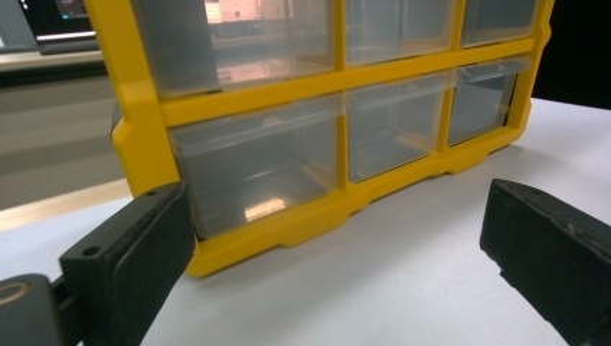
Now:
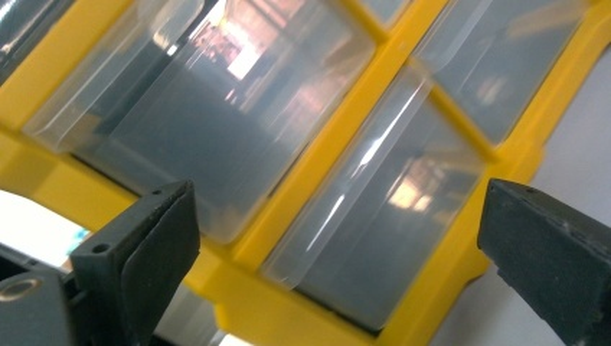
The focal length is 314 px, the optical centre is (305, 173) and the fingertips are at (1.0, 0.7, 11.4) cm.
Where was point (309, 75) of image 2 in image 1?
[279, 56]
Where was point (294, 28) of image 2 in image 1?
[296, 26]
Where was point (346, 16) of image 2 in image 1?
[331, 43]
